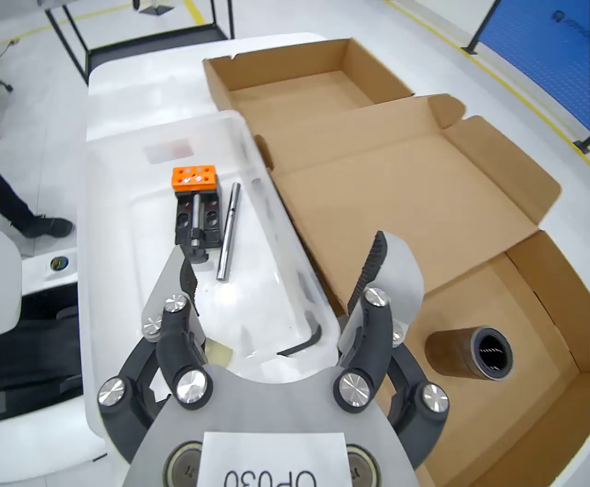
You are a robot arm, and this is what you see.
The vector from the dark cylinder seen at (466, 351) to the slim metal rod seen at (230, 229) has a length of 30.0 centimeters.
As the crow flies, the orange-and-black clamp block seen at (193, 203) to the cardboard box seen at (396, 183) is 27.9 centimeters.
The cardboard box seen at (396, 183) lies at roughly 29.8 centimeters from the camera.
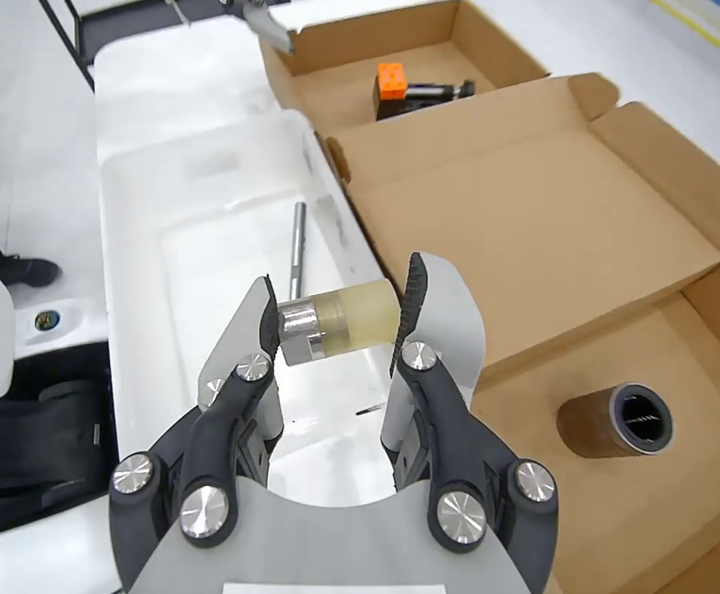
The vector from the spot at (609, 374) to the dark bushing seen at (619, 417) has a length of 9.5 centimeters.
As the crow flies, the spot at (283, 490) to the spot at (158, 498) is 25.4 centimeters.
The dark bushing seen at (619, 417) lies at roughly 25.4 centimeters from the camera.
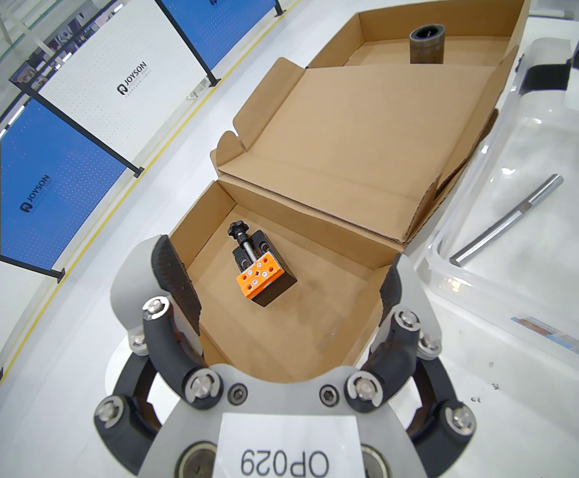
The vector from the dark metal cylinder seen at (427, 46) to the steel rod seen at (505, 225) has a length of 29.7 centimeters.
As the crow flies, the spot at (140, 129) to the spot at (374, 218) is 274.8 centimeters.
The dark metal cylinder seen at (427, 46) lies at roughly 30.3 centimeters from the camera.
